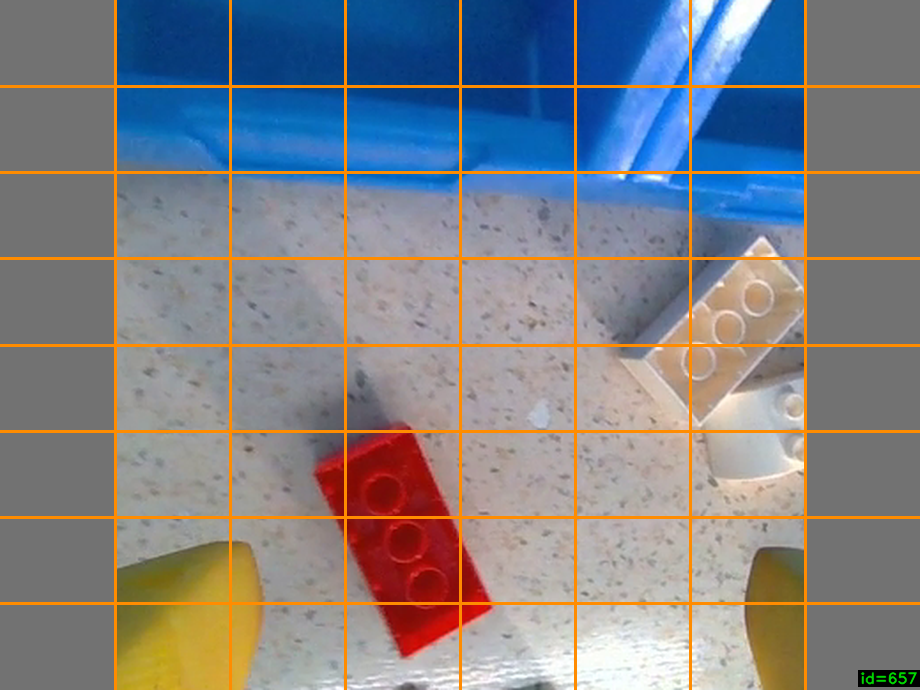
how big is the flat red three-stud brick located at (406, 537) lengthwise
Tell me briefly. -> I make the flat red three-stud brick located at (406, 537) about 6.6 cm.
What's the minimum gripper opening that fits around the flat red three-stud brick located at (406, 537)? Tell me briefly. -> Best guess: 3.0 cm.
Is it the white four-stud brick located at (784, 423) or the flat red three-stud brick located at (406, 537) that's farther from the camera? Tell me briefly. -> It's the white four-stud brick.
